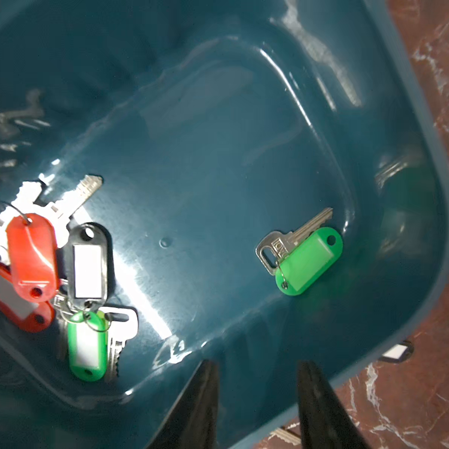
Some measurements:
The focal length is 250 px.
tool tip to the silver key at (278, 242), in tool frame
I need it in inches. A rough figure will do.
0 inches to the right, 0 inches up, 3 inches forward.
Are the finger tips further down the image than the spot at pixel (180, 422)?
No.
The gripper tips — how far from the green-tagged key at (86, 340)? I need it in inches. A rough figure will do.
~5 inches.
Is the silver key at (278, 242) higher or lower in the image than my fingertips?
Higher.
